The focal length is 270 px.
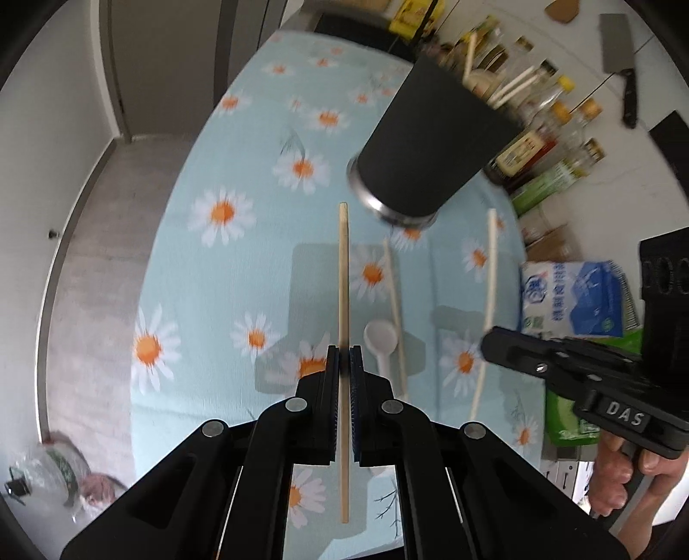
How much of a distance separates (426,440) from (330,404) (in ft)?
0.11

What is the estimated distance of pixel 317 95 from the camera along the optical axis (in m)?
0.32

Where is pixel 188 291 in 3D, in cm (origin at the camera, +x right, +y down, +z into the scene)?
(-12.4, 0.2, 18.4)

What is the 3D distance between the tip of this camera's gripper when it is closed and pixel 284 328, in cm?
8.6

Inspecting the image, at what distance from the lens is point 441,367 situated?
23.6 cm

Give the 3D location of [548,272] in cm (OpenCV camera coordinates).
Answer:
(27.4, -2.1, 28.3)

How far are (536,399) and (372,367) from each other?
0.26 metres

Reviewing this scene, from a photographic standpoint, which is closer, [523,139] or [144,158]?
[523,139]

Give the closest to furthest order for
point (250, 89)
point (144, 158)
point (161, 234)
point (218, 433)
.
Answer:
1. point (218, 433)
2. point (161, 234)
3. point (250, 89)
4. point (144, 158)

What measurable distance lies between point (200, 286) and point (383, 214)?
0.19 m

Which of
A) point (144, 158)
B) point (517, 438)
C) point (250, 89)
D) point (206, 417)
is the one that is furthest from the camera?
point (144, 158)

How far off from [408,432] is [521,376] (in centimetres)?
29.7

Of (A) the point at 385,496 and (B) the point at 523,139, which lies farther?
(B) the point at 523,139

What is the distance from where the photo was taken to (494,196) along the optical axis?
0.37m

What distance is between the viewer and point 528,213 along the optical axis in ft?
1.11

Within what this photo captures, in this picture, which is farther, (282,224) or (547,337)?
(547,337)

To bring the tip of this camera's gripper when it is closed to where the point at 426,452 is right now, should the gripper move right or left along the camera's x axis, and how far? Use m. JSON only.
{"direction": "right", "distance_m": 0.021}

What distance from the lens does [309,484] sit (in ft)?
0.54

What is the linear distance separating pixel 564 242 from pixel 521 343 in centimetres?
27.8

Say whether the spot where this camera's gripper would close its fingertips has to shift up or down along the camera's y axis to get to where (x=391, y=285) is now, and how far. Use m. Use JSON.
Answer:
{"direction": "up", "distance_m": 0.038}

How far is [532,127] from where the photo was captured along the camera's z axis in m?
0.28

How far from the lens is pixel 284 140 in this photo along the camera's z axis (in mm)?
264

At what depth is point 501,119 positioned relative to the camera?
0.454ft

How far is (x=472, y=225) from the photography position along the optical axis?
1.049ft

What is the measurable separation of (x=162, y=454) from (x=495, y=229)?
1.512 ft

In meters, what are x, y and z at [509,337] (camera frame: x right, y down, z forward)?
(0.090, 0.027, 0.125)

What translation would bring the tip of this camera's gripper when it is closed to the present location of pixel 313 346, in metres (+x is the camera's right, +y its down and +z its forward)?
(-0.025, 0.011, 0.074)
